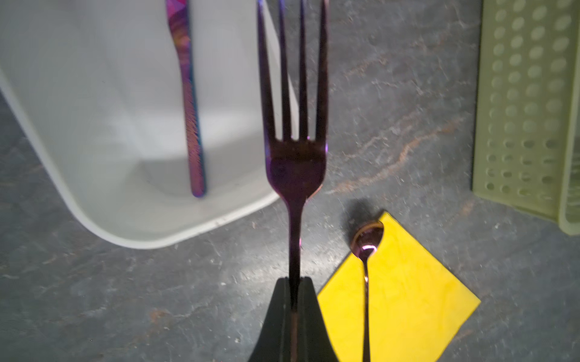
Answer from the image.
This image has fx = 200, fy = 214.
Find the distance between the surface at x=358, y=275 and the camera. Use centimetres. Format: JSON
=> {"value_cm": 24.3}
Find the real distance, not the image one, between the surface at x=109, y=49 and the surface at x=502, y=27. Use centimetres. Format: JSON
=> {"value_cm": 37.2}
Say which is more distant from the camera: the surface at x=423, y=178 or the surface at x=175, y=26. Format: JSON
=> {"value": "surface at x=423, y=178"}
